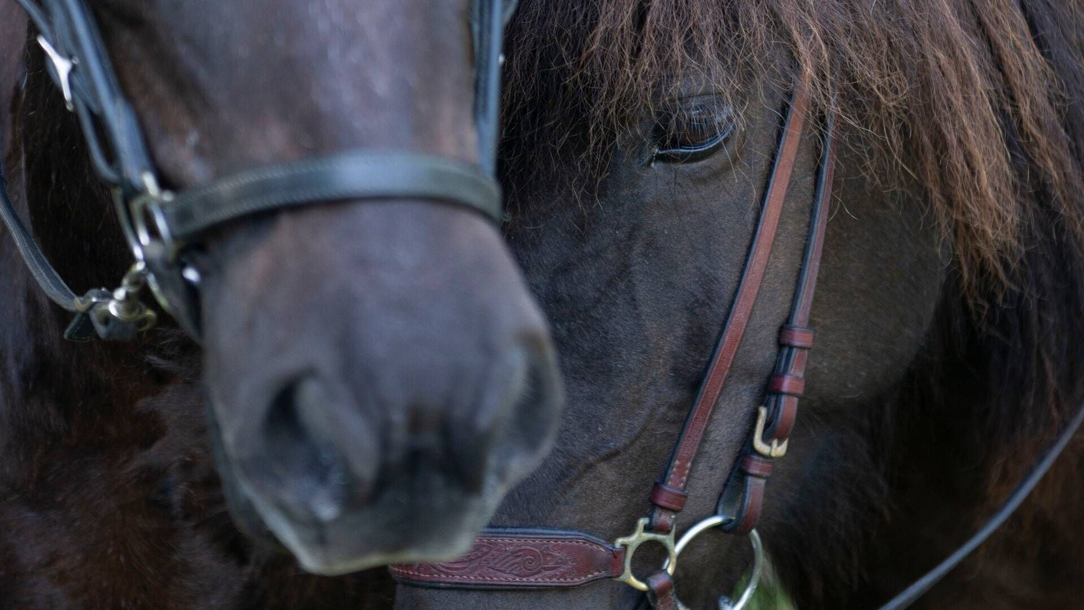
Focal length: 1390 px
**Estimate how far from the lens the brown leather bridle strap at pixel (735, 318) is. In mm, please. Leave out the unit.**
706

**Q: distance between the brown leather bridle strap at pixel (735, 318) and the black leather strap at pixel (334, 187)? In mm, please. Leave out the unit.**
263

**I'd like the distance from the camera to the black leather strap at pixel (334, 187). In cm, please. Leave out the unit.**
51.7

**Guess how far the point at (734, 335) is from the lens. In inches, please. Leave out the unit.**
27.8

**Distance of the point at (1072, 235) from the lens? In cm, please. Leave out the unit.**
81.2

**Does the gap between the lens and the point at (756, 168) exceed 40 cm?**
Yes.

